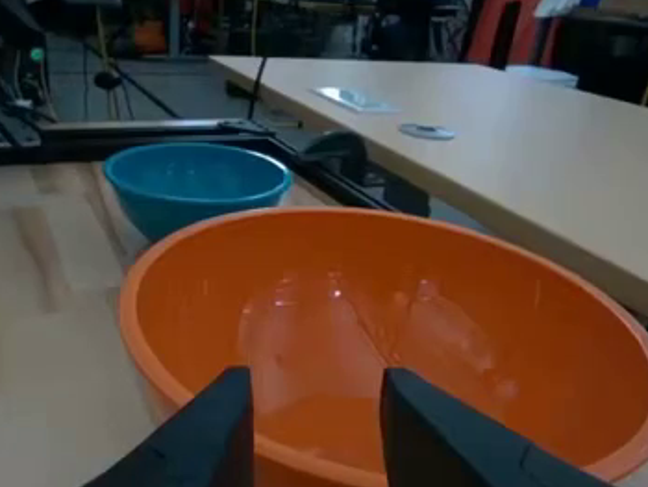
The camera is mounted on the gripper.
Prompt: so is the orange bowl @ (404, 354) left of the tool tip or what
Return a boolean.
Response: false

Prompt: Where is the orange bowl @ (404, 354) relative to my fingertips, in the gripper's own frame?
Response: 7.1 centimeters to the right, 9.3 centimeters down, 20.0 centimeters forward

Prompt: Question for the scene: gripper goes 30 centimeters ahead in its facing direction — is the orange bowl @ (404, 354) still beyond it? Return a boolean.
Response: false

